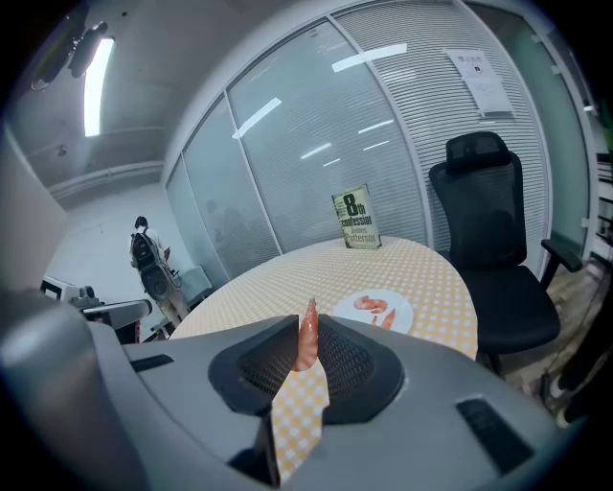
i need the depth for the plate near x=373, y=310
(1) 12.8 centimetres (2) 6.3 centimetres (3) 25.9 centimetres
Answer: 3
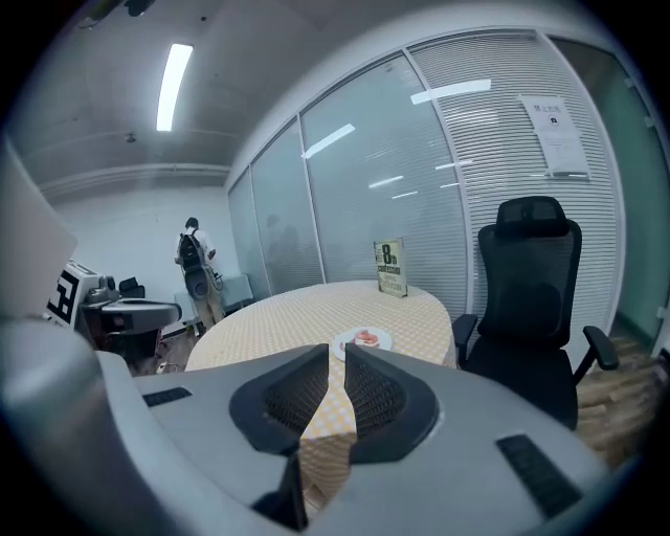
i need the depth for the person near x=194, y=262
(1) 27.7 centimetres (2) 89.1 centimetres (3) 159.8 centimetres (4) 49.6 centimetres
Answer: 3
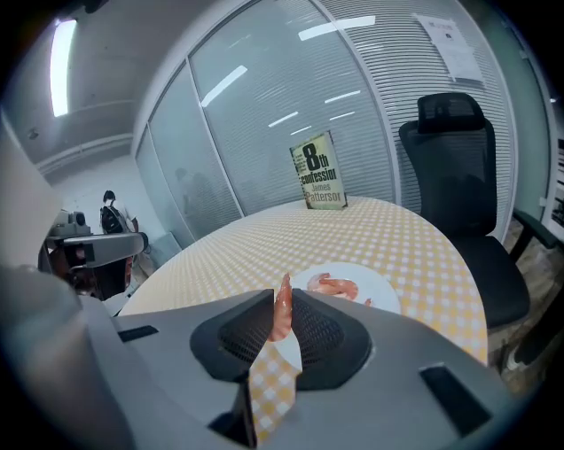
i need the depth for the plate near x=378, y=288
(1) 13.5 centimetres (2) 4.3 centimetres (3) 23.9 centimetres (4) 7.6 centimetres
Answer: 1
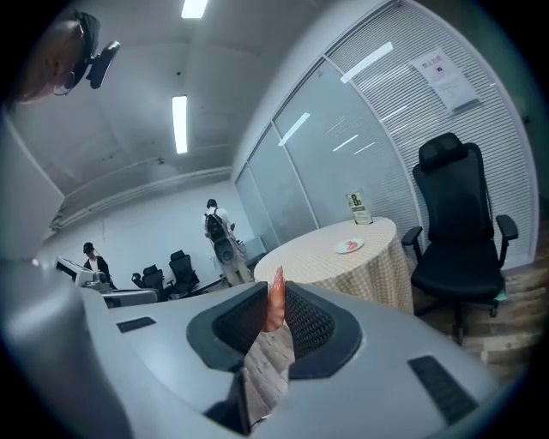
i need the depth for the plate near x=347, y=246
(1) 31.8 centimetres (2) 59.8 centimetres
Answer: 2
